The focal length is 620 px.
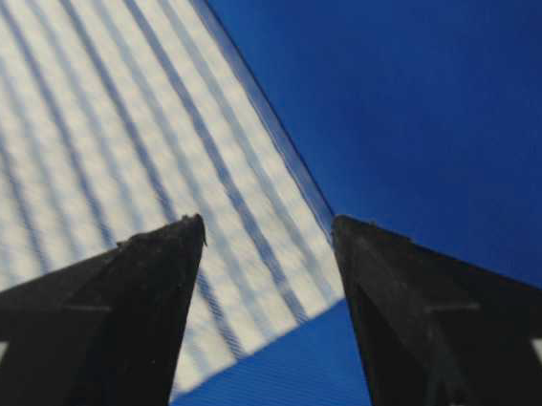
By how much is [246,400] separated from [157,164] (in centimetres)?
10.4

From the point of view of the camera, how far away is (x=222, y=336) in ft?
0.802

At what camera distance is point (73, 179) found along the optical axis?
0.266 m

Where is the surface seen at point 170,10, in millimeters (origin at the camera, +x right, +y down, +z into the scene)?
(-48, -91, 294)

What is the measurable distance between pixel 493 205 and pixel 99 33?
0.193m

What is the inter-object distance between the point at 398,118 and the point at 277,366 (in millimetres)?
116

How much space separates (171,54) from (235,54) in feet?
0.097

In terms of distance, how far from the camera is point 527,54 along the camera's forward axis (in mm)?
276

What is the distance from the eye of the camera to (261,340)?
0.803 ft

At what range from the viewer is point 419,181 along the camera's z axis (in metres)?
0.261

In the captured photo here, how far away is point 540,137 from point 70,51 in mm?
214

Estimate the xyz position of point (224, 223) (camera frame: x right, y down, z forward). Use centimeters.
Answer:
(-1.9, 0.8, 25.7)

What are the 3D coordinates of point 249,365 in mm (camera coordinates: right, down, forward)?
(-8, 64, 243)

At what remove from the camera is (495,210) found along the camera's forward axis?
25.5cm

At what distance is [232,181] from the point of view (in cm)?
26.4

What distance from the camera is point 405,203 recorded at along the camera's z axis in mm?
258

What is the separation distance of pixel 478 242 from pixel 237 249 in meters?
0.098

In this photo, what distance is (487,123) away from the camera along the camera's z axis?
0.875 feet
